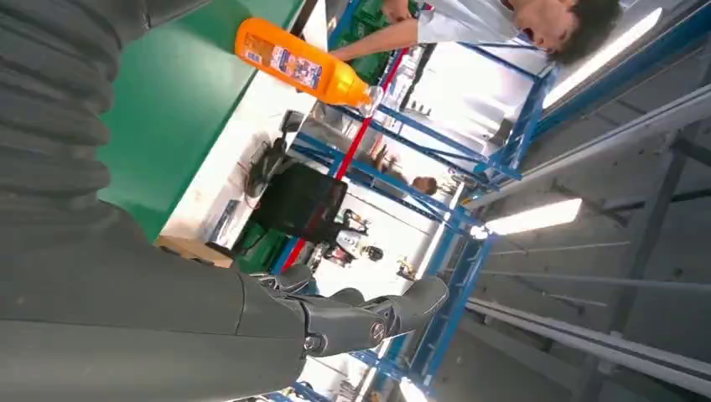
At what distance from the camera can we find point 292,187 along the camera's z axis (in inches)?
83.18

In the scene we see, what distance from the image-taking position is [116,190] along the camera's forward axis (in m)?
0.580

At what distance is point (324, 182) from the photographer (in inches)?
84.98

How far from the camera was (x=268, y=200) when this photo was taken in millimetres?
2115
